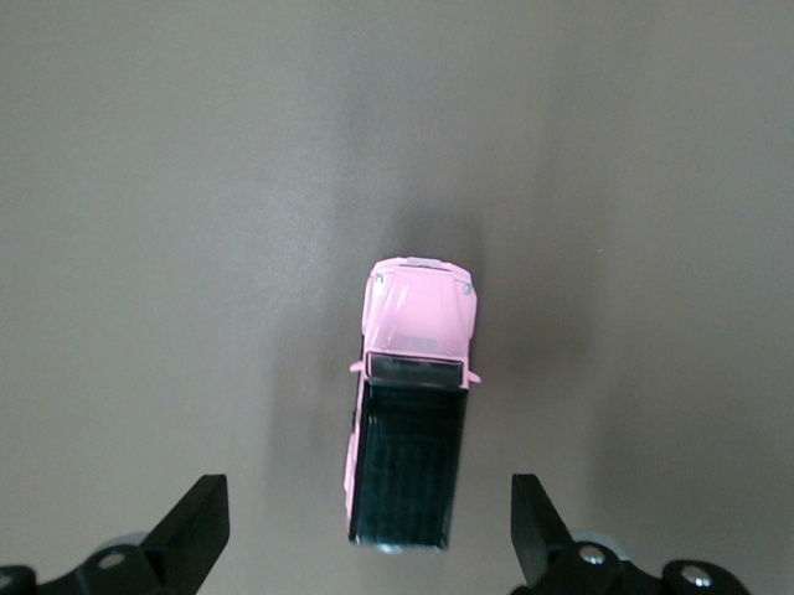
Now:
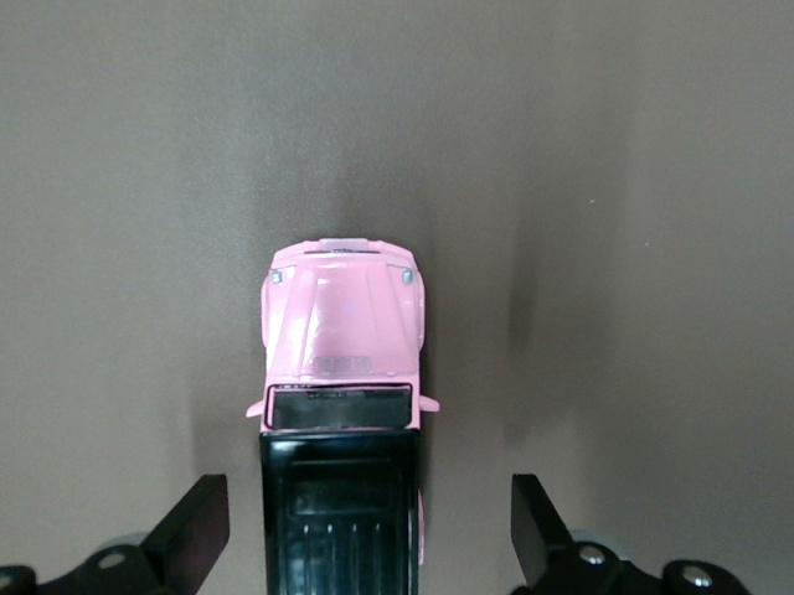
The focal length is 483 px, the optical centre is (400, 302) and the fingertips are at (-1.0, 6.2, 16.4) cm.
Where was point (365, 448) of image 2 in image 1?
[431, 398]
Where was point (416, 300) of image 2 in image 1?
[471, 306]
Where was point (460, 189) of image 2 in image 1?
[506, 232]
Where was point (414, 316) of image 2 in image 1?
[469, 317]
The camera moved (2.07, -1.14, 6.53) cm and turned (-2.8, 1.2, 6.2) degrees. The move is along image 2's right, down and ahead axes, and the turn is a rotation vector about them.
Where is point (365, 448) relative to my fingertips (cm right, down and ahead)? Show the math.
In image 1: (431, 398)
Lens distortion: small
Corrected for the turn = (431, 398) rotated by (2.8, -1.2, -6.2) degrees = (429, 370)
Parallax in y = 370 - 448 = -78 px
Pixels from centre = 370 - 302 = 68 px
Depth = (focal length · move down - pixels from centre · move ahead) / parallax = (483 · (-1.14) - 68 · 6.53) / (-78) = (-550.62 - 444.04) / (-78) = -994.66 / (-78) = 12.8 cm
Right of the camera = (x - centre x) · depth / focal length = (365 - 400) · 12.8 / 483 = -0.9 cm
Down from the camera = (y - centre y) · depth / focal length = (448 - 302) · 12.8 / 483 = 3.9 cm
Offset = (right, down, depth) - fingertips = (-0.9, 3.9, 12.8) - (-1.0, 6.2, 16.4) = (0.1, -2.3, -3.6) cm
If I closed now, would that point be between the fingertips? no
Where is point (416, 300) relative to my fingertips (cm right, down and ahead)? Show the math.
In image 1: (471, 306)
Lens distortion: small
Corrected for the turn = (471, 306) rotated by (2.8, -1.2, -6.2) degrees = (460, 275)
Parallax in x = 460 - 416 = 44 px
Pixels from centre = 460 - 400 = 60 px
Depth = (focal length · move right - pixels from centre · move ahead) / parallax = (483 · 2.07 - 60 · 6.53) / 44 = (999.81 - 391.8) / 44 = 608.01 / 44 = 13.8 cm
Right of the camera = (x - centre x) · depth / focal length = (416 - 400) · 13.8 / 483 = 0.5 cm
Down from the camera = (y - centre y) · depth / focal length = (300 - 302) · 13.8 / 483 = -0.1 cm
Offset = (right, down, depth) - fingertips = (0.5, -0.1, 13.8) - (-1.0, 6.2, 16.4) = (1.5, -6.3, -2.6) cm
If I closed now, would that point be between the fingertips? no
